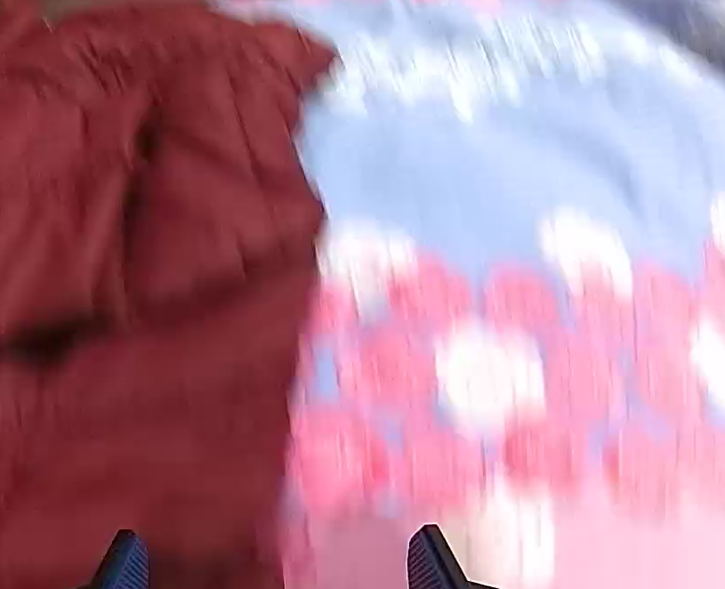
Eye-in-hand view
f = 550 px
**Question:** Which sits closer to the camera, the point located at (10, 21) or the point at (444, 311), in this frame? Tell me briefly.
**Answer:** The point at (444, 311) is the nearer one.

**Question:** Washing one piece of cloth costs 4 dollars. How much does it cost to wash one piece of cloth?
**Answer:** It costs 4 dollars.

**Question:** Which is the more distant of the point at (295, 444) and the point at (439, 104)? Tell me briefly.
**Answer:** The farther one is the point at (439, 104).

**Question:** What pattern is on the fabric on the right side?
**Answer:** Pink and white blotches on light blue

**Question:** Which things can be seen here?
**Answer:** There is a dark red cloth, a patterned fabric in light colours, and two gripper fingertips.

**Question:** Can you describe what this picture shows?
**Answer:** A blurry close-up from above a gripper shows a wrinkled dark red cloth lying beside or over a colourful patterned fabric.

